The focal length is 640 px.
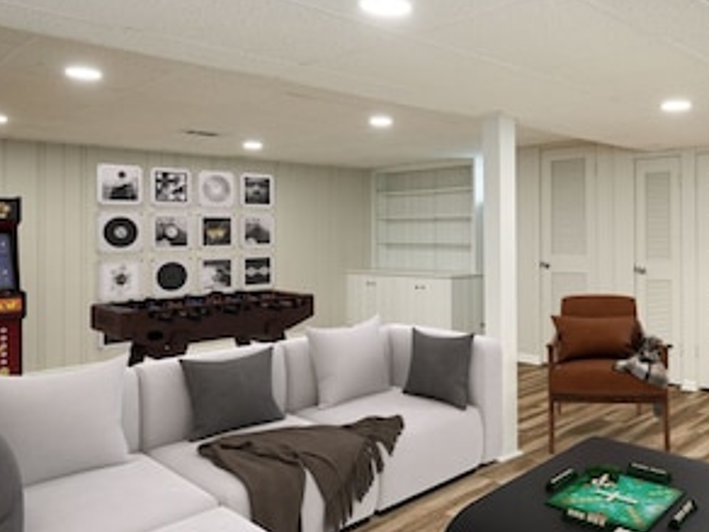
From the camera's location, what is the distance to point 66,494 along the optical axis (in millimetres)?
2785

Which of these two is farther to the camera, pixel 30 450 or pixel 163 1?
pixel 30 450

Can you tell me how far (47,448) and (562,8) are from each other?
8.50ft

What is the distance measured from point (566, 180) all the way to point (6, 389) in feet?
15.7

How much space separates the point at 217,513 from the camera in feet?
8.11

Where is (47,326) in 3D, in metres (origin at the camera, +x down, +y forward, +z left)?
(0.53, 7.08, 2.79)

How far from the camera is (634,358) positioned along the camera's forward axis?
12.7 ft

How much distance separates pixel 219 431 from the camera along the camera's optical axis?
333 centimetres

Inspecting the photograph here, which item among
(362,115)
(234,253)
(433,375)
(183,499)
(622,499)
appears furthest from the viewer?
(234,253)

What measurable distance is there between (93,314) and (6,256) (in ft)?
4.80

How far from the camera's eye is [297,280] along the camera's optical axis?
28.2 feet

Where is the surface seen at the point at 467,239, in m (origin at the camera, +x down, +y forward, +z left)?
(-0.35, 8.00, -1.47)

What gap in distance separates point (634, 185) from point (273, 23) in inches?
165

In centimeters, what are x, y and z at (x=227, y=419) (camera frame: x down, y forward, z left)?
(71, 334, 55)

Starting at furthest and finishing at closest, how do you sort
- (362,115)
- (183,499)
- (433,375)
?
(362,115) > (433,375) > (183,499)

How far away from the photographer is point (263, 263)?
827 centimetres

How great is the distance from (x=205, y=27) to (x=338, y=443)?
1.89 metres

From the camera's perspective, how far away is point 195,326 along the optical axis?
6.08m

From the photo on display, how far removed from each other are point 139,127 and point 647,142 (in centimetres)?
426

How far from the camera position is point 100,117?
5424 millimetres

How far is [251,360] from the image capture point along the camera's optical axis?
11.4 feet

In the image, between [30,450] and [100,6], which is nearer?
[100,6]

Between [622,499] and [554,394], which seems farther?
[554,394]
